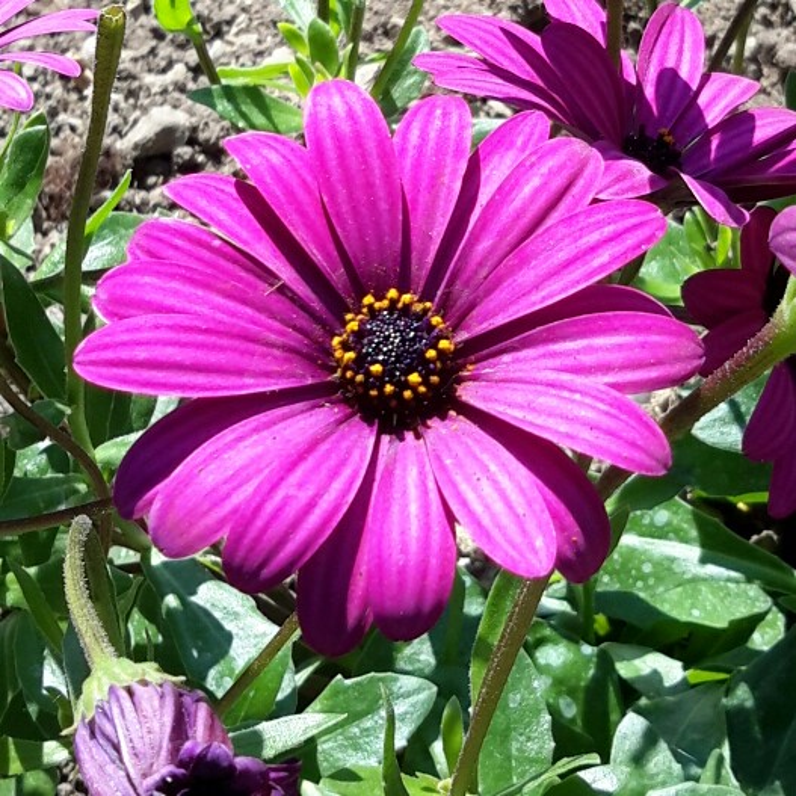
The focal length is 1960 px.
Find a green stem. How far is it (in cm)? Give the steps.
Position in the image: (82, 212)
Edges: (73, 435), (109, 6)
Size in the image = √((109 − 73)² + (435 − 6)²) = 431 px
True size ≈ 4.8 cm
Distance from the camera = focal length × true size / size in the image = 1960 × 4.8 / 431 = 21.8 cm
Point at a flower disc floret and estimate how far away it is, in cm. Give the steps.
Position in the image: (396, 360)
Edges: (370, 293), (414, 426)
Size in the image = √((414 − 370)² + (426 − 293)²) = 140 px
True size ≈ 1.6 cm
Distance from the camera = focal length × true size / size in the image = 1960 × 1.6 / 140 = 22.4 cm
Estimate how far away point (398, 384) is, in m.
0.217
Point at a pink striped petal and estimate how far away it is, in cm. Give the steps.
Position in the image: (198, 358)
Edges: (77, 355), (328, 361)
Size in the image = √((328 − 77)² + (361 − 355)²) = 251 px
True size ≈ 2.5 cm
Distance from the camera = focal length × true size / size in the image = 1960 × 2.5 / 251 = 19.5 cm
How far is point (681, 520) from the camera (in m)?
0.292
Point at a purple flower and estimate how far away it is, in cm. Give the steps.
Position in the image: (388, 361)
Edges: (121, 465), (660, 234)
Size in the image = √((660 − 121)² + (465 − 234)²) = 586 px
True size ≈ 6.1 cm
Distance from the camera = focal length × true size / size in the image = 1960 × 6.1 / 586 = 20.4 cm
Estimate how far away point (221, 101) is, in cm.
30.3
